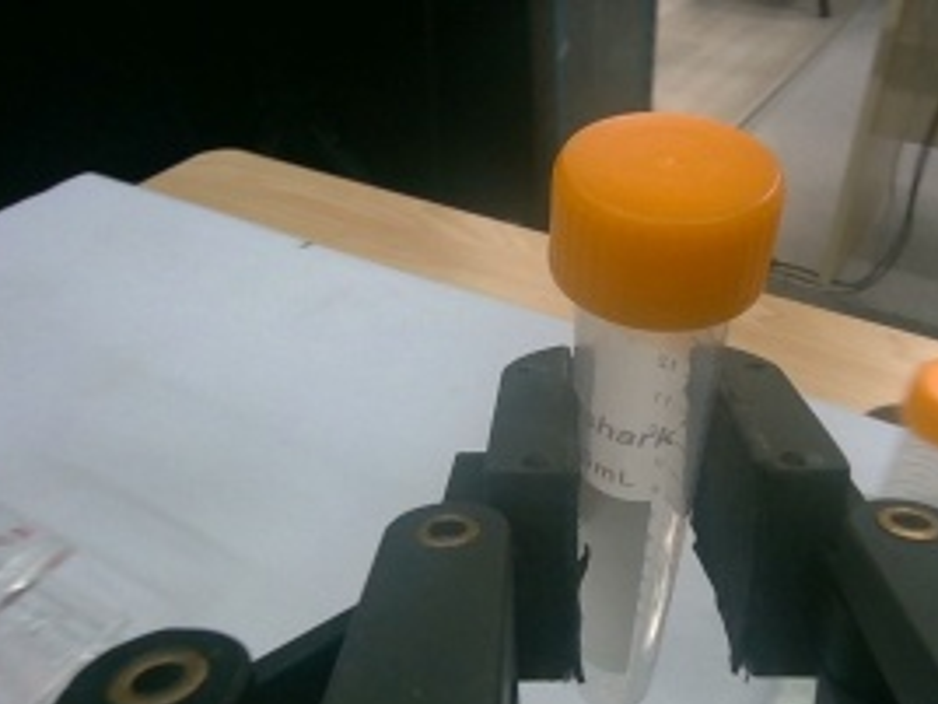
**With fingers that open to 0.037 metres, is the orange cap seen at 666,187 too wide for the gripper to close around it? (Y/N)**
N

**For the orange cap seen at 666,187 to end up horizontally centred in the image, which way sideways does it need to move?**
left

